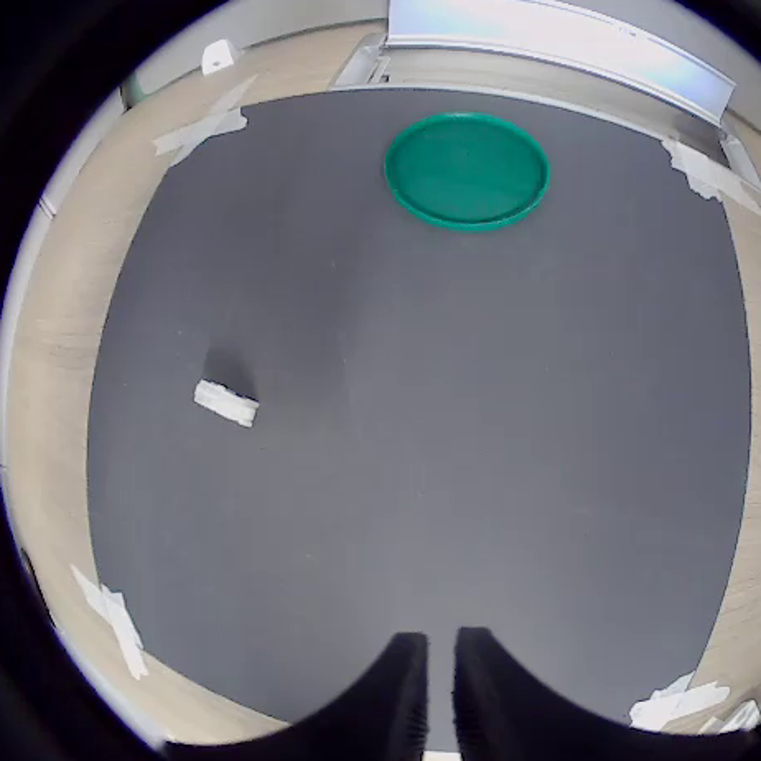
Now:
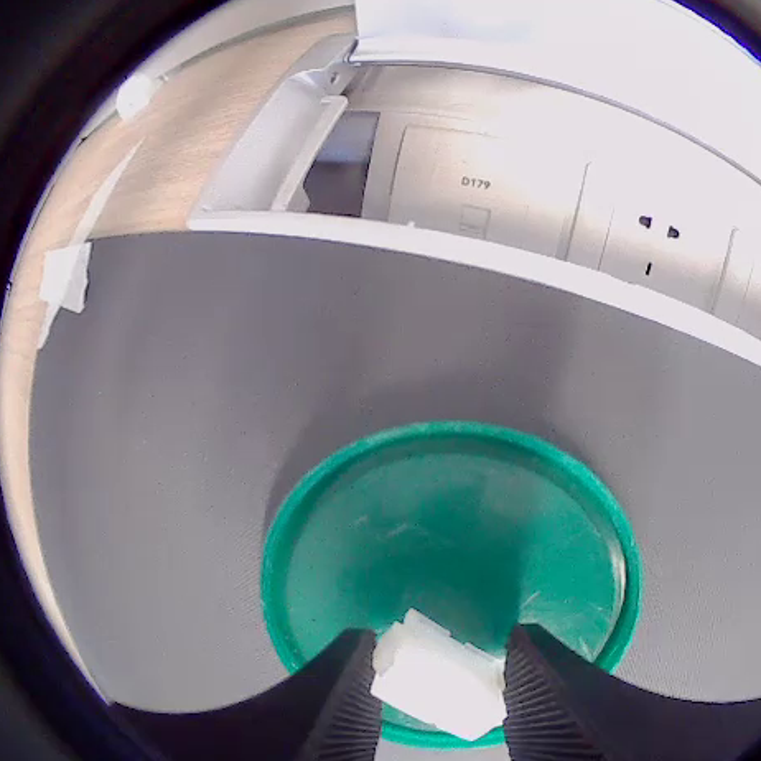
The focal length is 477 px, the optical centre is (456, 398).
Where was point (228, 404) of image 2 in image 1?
[370, 125]
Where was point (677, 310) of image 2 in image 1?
[533, 98]
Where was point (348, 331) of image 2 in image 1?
[418, 105]
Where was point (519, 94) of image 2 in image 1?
[465, 57]
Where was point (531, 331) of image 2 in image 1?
[480, 102]
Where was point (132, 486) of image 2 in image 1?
[303, 163]
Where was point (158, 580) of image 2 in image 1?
[311, 195]
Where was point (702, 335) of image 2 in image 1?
[545, 103]
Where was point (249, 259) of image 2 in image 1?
[372, 94]
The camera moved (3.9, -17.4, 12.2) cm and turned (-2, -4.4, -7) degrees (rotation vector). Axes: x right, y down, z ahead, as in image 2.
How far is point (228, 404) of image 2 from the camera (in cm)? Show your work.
Same point in image 1: (370, 125)
Lens distortion: too large to triangulate
Estimated depth ≈ 9.6 cm
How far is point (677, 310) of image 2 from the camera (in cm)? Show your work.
Same point in image 1: (533, 98)
Lens distortion: too large to triangulate
Estimated depth ≈ 9.6 cm
